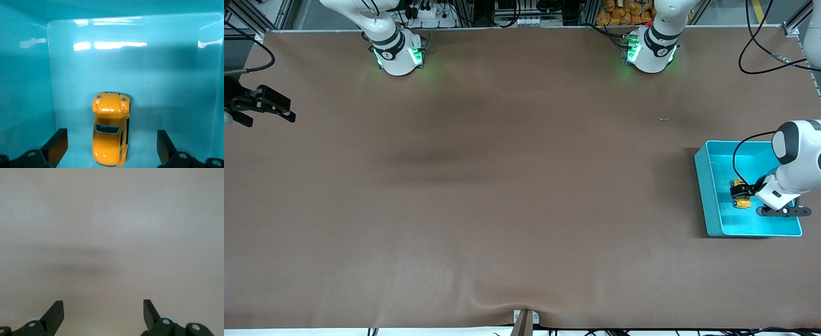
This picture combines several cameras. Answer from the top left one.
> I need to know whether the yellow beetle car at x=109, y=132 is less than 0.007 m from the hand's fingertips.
no
